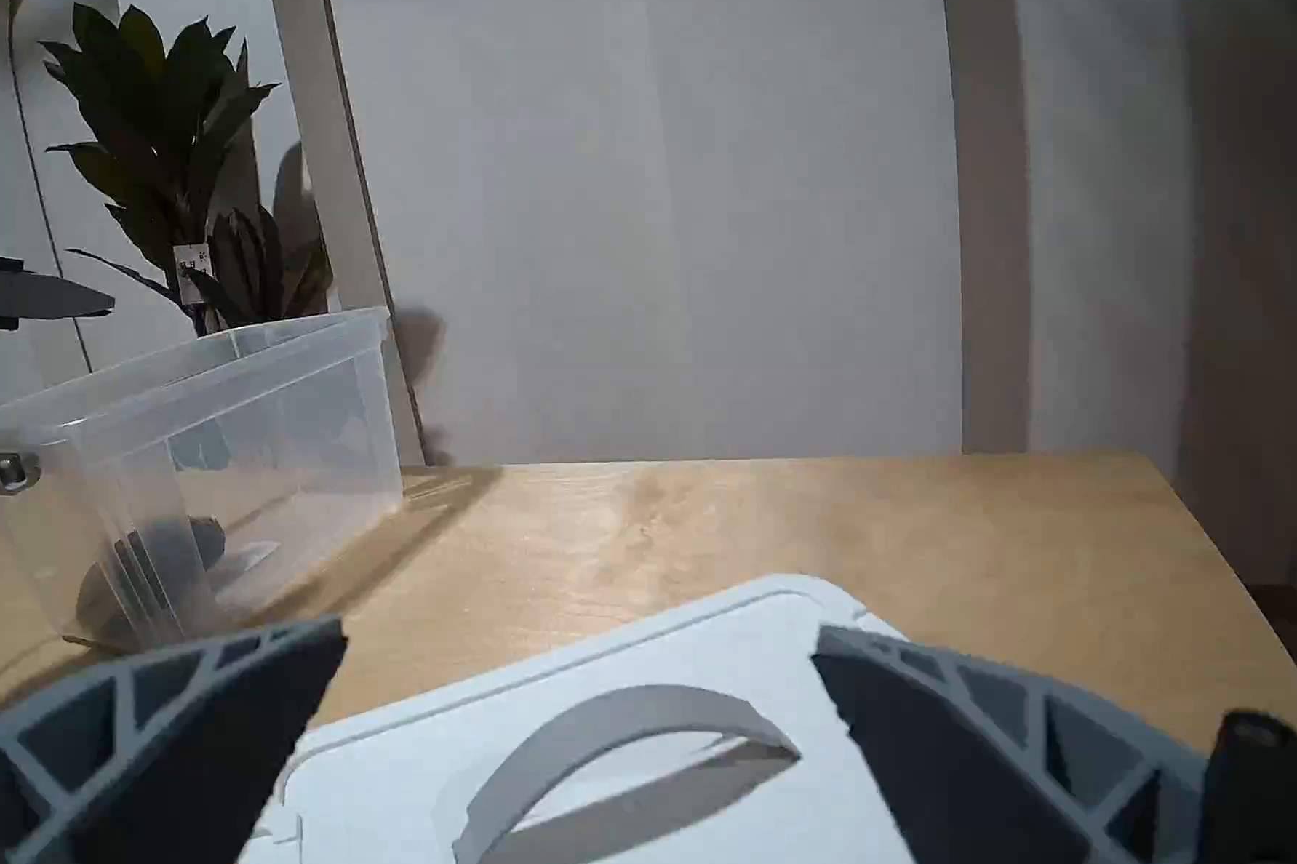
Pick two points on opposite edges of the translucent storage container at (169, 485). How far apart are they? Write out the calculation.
Physical size ≈ 27.1 cm
Opposite edges: (11, 547), (392, 426)
Size in pixels = sqrt((392 - 11)^2 + (547 - 426)^2) = 400 px
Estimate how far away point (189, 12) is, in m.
1.495
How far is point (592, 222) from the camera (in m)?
1.545
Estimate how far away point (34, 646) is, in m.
0.455
